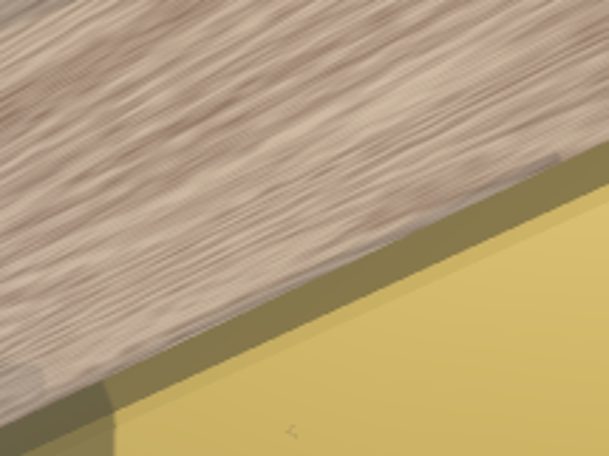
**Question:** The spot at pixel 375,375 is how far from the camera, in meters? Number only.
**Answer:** 0.120

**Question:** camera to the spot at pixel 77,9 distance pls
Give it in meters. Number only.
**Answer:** 0.749

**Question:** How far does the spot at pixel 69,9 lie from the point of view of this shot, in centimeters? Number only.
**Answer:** 74.9

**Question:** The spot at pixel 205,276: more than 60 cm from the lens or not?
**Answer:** yes

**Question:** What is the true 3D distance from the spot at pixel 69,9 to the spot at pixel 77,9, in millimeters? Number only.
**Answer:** 8

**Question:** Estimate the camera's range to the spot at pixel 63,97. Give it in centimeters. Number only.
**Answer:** 76.8

